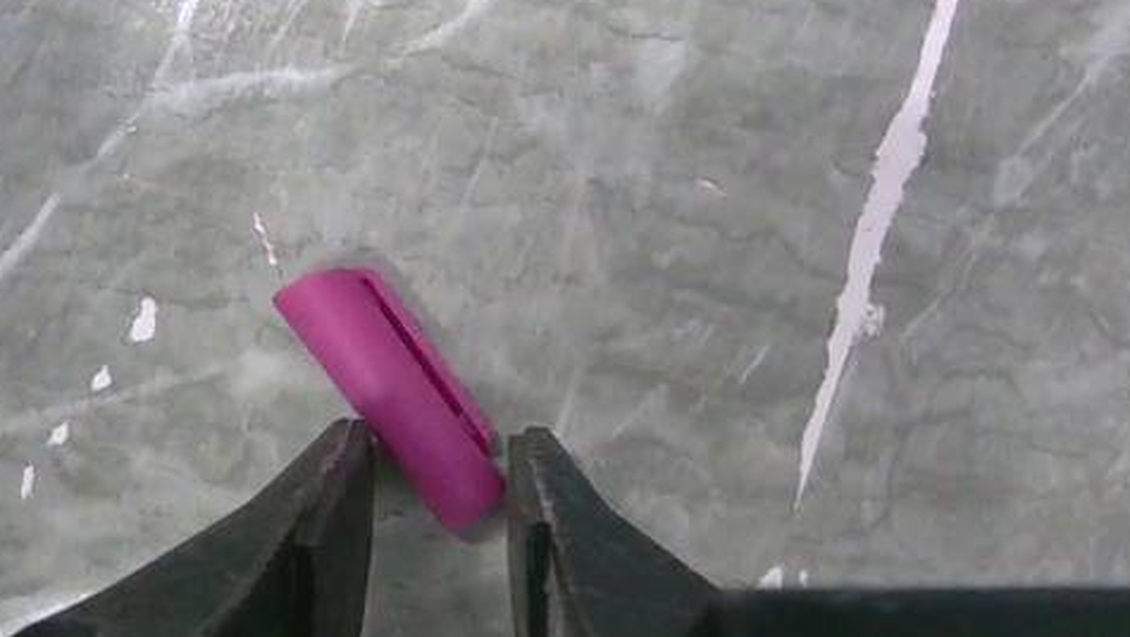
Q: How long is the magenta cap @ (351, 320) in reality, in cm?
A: 4.2 cm
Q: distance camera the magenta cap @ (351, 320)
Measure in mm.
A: 150 mm
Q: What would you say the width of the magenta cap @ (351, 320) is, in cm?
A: 1.4 cm
